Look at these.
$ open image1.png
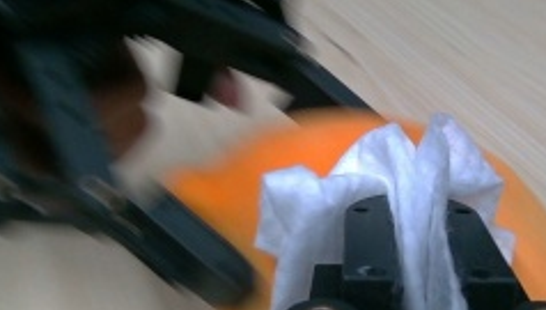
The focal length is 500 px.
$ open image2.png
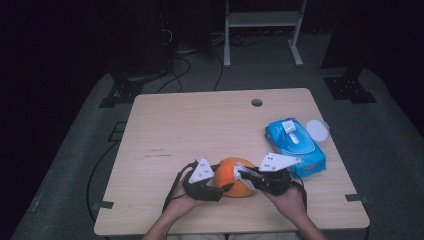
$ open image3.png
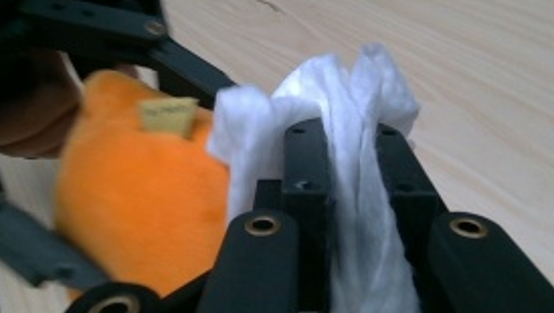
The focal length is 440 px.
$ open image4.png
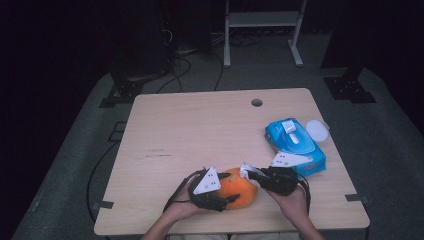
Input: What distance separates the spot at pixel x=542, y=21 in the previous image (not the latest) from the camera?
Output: ~29.2 cm
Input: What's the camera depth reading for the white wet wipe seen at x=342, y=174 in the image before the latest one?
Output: ~8.7 cm
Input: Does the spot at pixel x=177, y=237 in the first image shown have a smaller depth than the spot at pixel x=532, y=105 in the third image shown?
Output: yes
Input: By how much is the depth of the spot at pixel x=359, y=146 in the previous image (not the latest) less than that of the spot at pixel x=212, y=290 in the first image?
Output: 2.3 cm
